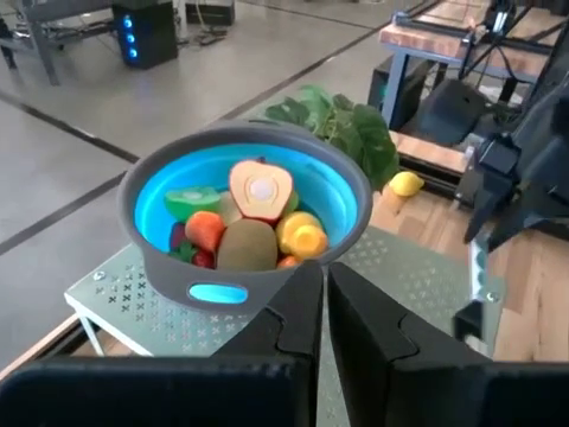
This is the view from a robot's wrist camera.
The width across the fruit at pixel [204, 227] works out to 0.03 m.
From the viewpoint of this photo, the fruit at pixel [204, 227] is 0.31 m away.
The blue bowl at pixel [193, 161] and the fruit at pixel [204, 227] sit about 0.09 m from each other.
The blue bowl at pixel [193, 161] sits 0.36 m from the camera.
